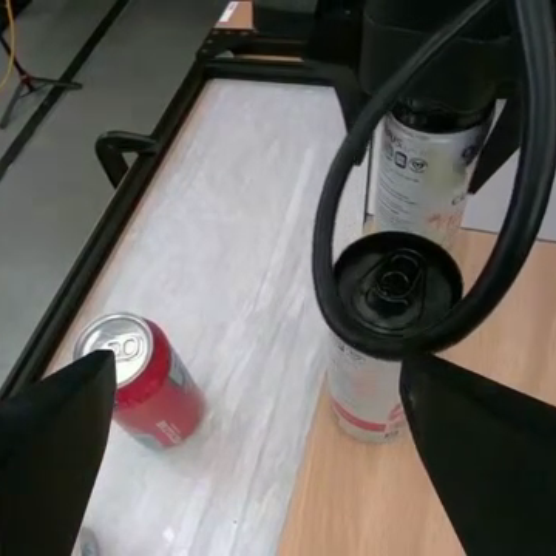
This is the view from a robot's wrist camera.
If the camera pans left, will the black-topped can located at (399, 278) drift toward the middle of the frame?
no
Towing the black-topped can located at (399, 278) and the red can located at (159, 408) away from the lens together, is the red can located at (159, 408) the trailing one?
no
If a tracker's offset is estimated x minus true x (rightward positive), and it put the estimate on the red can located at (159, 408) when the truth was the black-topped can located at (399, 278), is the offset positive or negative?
negative
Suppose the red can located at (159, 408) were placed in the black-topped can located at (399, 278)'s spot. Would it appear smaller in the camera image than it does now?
no
